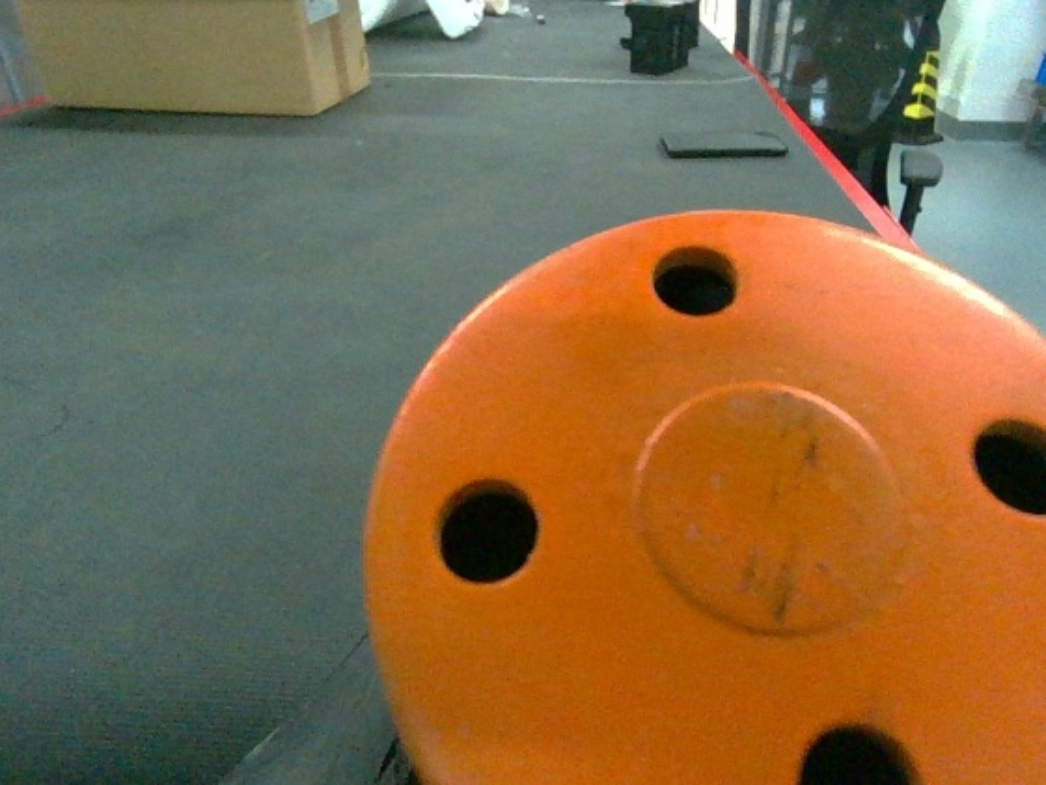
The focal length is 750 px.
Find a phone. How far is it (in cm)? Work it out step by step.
Pixel: (677, 142)
Edge pixels: (662, 145), (785, 145)
Size in pixels = 785 − 662 = 123 px
Actual size ≈ 17.8 cm
Depth = focal length × actual size / size in pixels = 750 × 17.8 / 123 = 108.5 cm
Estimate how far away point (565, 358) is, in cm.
7.5
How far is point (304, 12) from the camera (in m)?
1.129
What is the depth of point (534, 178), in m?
0.946
